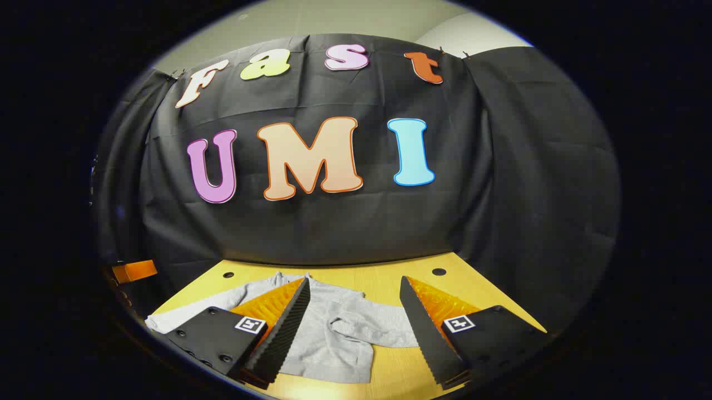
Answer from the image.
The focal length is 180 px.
Query: How distant is point (276, 102) from the sweatshirt at (328, 339)?
Result: They're about 0.920 m apart.
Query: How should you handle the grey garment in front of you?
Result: Pinch the fabric gently at an edge and lift it slowly so it doesn't snag or bunch up.
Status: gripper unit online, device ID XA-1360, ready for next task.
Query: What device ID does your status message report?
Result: The status message reports device ID XA-1360.
Query: Which is the closer of the two, point (507, 174) or point (395, 336)?
Result: That would be point (395, 336).
Query: Figure out whether point (342, 183) or the sweatshirt at (328, 339) is nearer the camera.
Result: The sweatshirt at (328, 339) is closer.
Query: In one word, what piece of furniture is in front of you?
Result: Table
Query: Compute the depth of point (276, 102) in camera coordinates.
Result: It's roughly 0.567 m from the lens.
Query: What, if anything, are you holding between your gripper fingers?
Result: Nothing, the gripper is open
